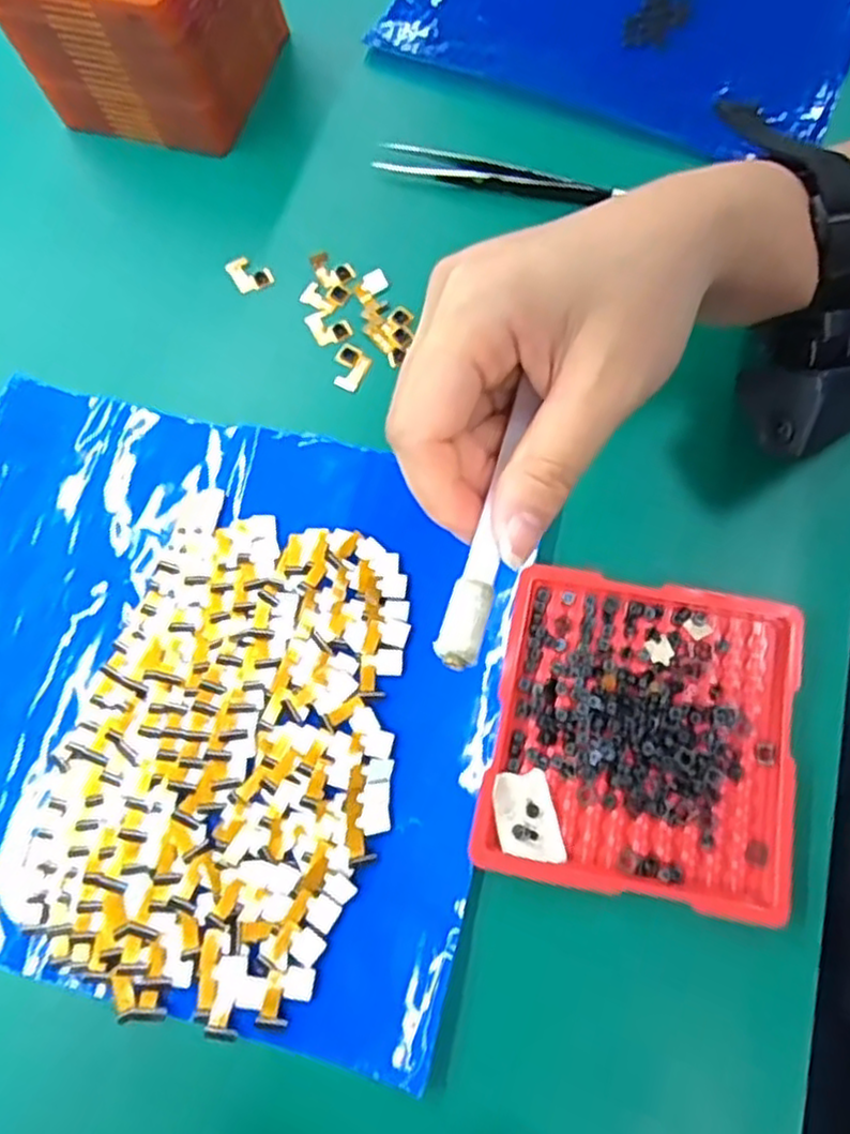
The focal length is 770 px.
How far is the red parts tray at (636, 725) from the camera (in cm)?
26.1
